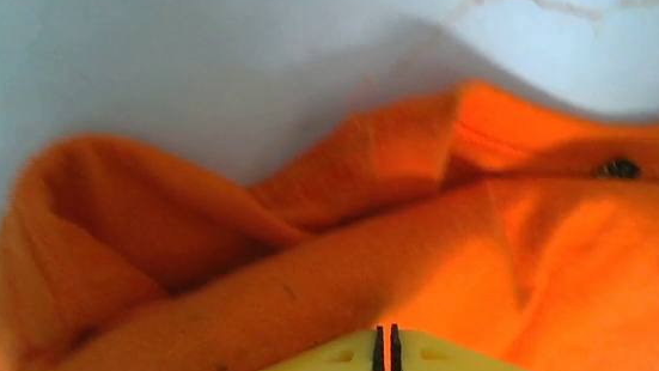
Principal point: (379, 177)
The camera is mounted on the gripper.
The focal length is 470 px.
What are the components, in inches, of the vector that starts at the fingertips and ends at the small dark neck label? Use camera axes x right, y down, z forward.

(2.7, -1.5, 1.9)

